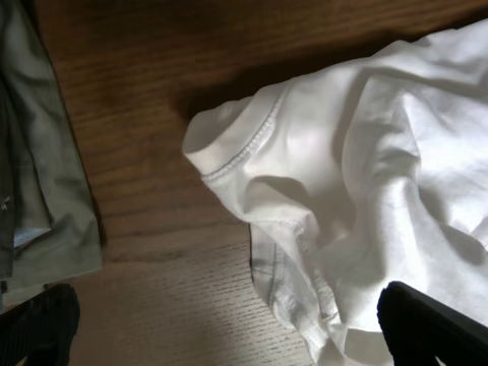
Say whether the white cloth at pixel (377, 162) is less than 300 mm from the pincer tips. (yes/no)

Yes.

